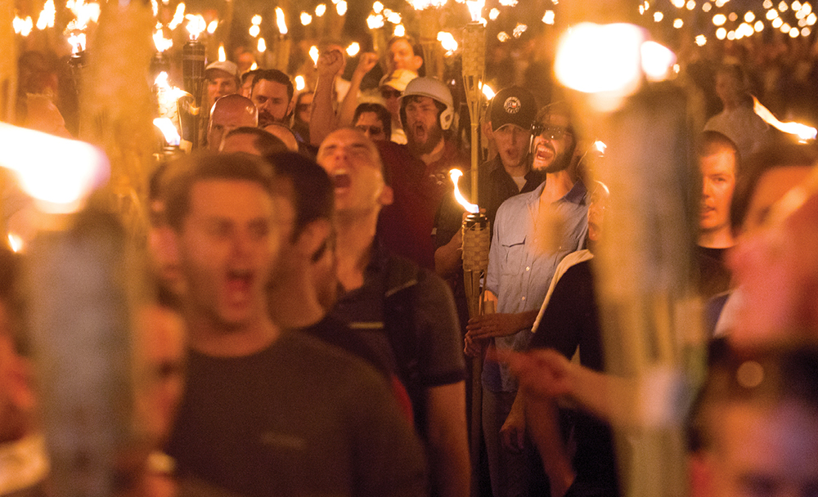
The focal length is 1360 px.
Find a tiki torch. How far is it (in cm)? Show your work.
Pixel: (195, 73)
Opposite edges: (191, 15), (195, 146)
Apparent size = √((195 − 191)² + (146 − 15)²) = 131 px
Physical size ≈ 43.2 cm
Depth = focal length × physical size / apparent size = 1360 × 43.2 / 131 = 448.5 cm
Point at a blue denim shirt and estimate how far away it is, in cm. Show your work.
Pixel: (528, 263)
Opposite edges: (487, 387), (577, 181)
Apparent size = √((577 − 487)² + (387 − 181)²) = 225 px
Physical size ≈ 68.6 cm
Depth = focal length × physical size / apparent size = 1360 × 68.6 / 225 = 414.6 cm
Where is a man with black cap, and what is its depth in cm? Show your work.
Pixel: (491, 175)
Opposite edges: (440, 275), (533, 96)
Apparent size = √((533 − 440)² + (275 − 96)²) = 202 px
Physical size ≈ 68.2 cm
Depth = focal length × physical size / apparent size = 1360 × 68.2 / 202 = 459.2 cm
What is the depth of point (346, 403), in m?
2.641
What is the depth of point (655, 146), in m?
2.379
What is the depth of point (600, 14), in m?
2.421
